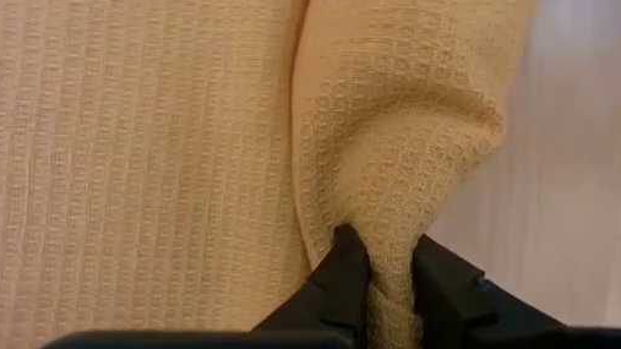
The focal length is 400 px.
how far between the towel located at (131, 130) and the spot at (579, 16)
190 millimetres
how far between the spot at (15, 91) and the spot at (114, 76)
23 millimetres
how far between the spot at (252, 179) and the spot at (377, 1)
63 millimetres
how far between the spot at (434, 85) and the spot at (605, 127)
135 millimetres
